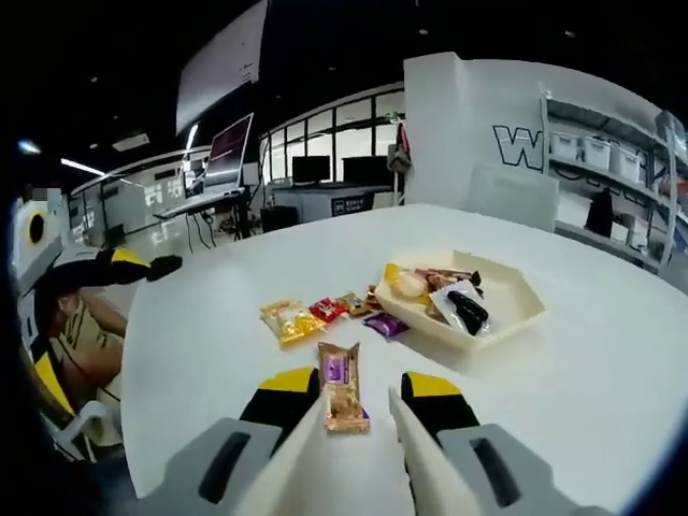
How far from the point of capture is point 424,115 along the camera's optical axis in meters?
2.127

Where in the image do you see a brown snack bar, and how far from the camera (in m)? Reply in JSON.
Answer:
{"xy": [344, 388], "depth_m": 0.146}

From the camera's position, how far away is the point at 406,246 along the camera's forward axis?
47.0 cm

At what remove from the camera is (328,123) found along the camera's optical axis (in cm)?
381.5

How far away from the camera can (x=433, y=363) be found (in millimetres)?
181

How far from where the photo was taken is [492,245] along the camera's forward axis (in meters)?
0.487

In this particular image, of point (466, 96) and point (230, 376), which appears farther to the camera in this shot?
point (466, 96)

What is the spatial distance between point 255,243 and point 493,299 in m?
0.517

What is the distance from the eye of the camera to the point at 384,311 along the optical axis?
0.256 meters

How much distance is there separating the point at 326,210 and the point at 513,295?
2.093 meters

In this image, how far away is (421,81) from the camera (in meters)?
1.945

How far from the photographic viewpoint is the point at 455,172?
2210 millimetres

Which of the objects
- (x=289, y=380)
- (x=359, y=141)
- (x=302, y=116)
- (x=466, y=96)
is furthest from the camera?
(x=302, y=116)

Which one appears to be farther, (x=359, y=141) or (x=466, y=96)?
(x=359, y=141)

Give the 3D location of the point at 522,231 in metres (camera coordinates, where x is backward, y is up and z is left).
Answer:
(-0.650, 0.137, -0.597)

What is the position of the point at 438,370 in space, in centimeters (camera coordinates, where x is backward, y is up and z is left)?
(-17.4, -8.7, -7.0)

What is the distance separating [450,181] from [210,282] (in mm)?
2553

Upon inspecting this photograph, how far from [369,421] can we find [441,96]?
2916 millimetres

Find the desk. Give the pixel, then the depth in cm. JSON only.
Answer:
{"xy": [215, 324], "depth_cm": 23.0}
